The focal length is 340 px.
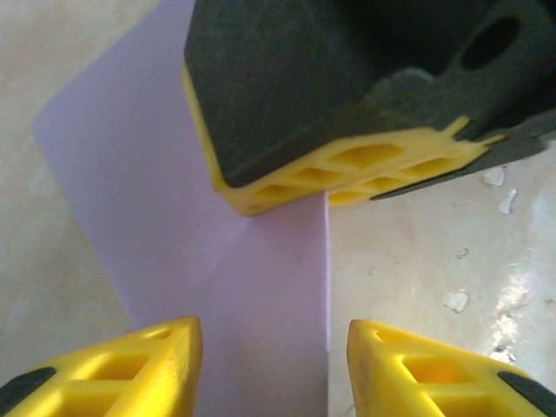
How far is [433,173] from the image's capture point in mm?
72

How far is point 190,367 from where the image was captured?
3.23 inches

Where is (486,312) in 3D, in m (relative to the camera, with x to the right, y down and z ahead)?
(0.069, 0.032, 0.108)

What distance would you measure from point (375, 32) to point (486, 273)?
4.05 inches

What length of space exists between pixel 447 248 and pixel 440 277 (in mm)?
10

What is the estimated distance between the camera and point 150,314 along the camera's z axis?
0.378 feet

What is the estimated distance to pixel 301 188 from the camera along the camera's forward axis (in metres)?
0.077

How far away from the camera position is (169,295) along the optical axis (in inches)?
4.54

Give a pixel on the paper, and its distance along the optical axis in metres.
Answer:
(148, 174), 0.131 metres

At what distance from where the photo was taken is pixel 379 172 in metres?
0.065

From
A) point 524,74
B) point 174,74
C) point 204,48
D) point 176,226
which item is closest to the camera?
point 524,74

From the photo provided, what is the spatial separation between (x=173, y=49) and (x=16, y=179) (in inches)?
3.38

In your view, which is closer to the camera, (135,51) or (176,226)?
(176,226)

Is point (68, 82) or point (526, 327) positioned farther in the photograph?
point (68, 82)

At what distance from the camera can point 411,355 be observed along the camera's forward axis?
7.0 centimetres

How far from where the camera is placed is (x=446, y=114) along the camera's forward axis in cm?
4.5

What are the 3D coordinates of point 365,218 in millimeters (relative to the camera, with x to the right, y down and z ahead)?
(33, 2, 121)

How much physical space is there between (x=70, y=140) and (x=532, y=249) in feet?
0.588
